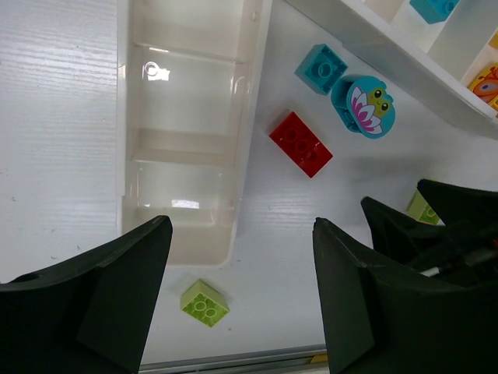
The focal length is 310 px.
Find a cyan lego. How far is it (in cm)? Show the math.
Position in the image: (322, 68)
Endpoints: (308, 85), (333, 53)
Apparent span = sqrt((333 - 308)^2 + (85 - 53)^2) = 41 px
Real span ≈ 3.5 cm
Distance from the camera = focal length * real span / apparent span = 310 * 3.5 / 41 = 26.5 cm
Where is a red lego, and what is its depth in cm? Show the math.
Position in the image: (292, 135)
Endpoints: (289, 157), (313, 133)
Apparent span = sqrt((313 - 289)^2 + (157 - 133)^2) = 34 px
Real span ≈ 3.2 cm
Distance from the camera = focal length * real span / apparent span = 310 * 3.2 / 34 = 29.2 cm
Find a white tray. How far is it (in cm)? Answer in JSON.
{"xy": [191, 54], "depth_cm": 25.7}
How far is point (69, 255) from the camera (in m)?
0.31
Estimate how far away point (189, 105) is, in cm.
27.4
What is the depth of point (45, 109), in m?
0.25
